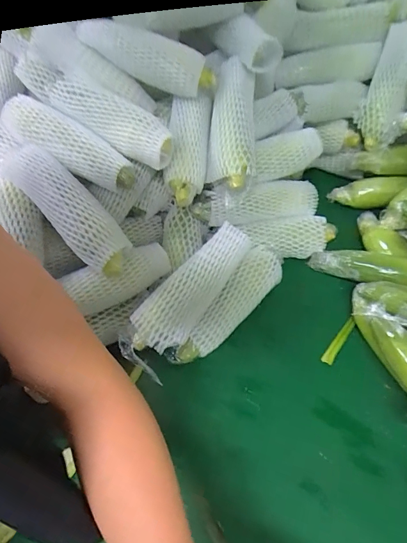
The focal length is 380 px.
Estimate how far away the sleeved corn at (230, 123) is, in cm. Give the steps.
Edges: (237, 56), (228, 190)
Real size ≈ 21.3 cm
Size in pixels = √((237 − 228)² + (190 − 56)²) = 134 px
Depth = focal length × real size / size in pixels = 380 × 21.3 / 134 = 60.4 cm
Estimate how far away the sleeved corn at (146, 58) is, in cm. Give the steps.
Edges: (76, 29), (215, 85)
Real size ≈ 23.8 cm
Size in pixels = √((215 − 76)² + (85 − 29)²) = 150 px
Depth = focal length × real size / size in pixels = 380 × 23.8 / 150 = 60.3 cm
